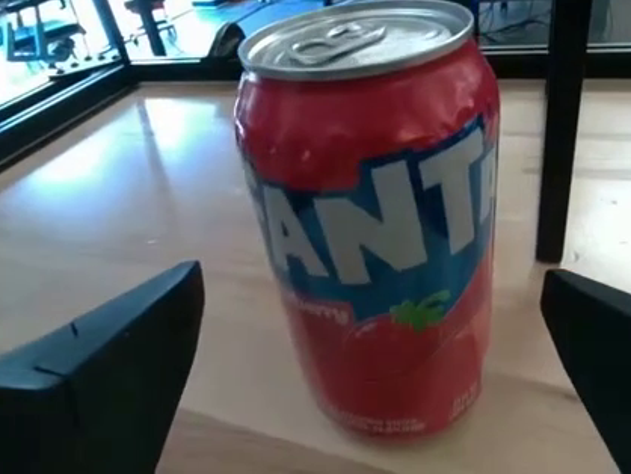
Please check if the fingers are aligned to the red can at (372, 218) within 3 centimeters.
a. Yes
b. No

a

